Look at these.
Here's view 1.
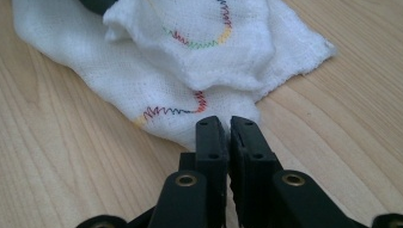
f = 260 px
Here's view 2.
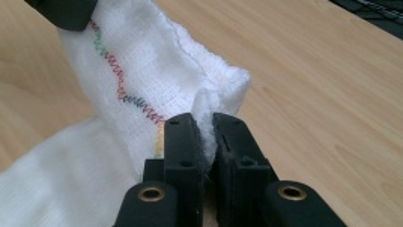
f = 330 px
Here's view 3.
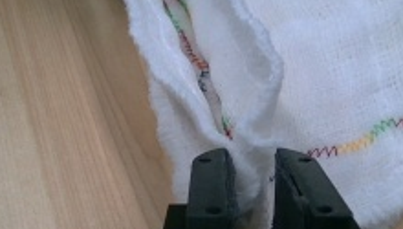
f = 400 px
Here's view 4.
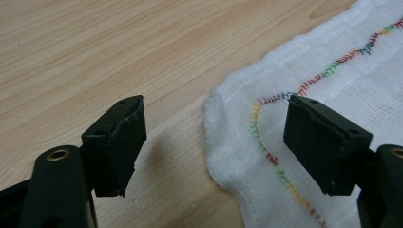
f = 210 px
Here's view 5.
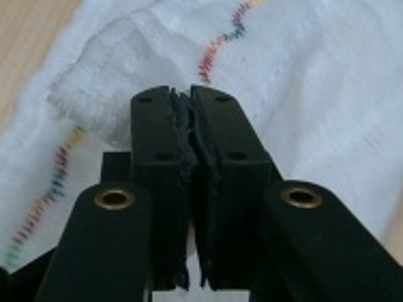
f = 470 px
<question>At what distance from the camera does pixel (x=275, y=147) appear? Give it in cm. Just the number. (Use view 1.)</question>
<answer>13.1</answer>
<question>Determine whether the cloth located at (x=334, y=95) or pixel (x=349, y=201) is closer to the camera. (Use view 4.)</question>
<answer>pixel (x=349, y=201)</answer>
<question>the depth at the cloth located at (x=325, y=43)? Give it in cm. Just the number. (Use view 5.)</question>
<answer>18.5</answer>
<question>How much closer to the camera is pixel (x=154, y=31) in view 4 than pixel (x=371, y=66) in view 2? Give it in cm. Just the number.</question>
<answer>18.5</answer>
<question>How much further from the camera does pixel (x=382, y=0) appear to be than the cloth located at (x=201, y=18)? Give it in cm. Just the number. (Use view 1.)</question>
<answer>7.8</answer>
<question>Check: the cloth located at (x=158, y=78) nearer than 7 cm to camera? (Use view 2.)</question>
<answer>No.</answer>
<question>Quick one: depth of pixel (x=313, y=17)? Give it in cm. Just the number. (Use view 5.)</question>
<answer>18.5</answer>
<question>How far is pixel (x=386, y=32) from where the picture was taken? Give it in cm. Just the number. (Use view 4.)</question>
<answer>14.1</answer>
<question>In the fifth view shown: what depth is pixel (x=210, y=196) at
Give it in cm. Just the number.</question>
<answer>8.7</answer>
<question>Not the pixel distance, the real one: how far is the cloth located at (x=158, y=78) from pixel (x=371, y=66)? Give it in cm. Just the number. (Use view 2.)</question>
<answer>28.7</answer>
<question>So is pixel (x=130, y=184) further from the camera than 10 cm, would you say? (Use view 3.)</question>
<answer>Yes.</answer>
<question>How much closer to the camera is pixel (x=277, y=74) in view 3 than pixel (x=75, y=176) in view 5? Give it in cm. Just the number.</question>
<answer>6.9</answer>
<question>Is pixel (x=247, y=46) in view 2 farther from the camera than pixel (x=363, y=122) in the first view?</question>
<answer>Yes.</answer>
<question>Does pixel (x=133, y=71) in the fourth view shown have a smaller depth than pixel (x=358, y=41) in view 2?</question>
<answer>Yes.</answer>
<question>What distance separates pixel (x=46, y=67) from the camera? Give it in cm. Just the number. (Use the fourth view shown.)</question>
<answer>13.6</answer>
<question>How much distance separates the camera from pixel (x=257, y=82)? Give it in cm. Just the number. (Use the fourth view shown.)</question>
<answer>12.7</answer>
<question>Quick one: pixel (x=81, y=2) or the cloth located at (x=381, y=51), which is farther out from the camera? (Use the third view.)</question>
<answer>pixel (x=81, y=2)</answer>
